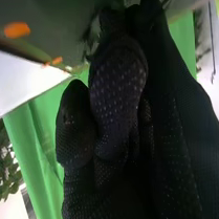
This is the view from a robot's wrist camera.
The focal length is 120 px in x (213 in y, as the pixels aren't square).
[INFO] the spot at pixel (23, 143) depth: 112.9 cm
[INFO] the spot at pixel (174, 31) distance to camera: 100.1 cm
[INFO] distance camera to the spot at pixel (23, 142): 112.9 cm
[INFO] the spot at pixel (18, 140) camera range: 111.9 cm
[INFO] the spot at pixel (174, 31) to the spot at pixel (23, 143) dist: 148.8 cm
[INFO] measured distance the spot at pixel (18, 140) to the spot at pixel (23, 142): 4.6 cm
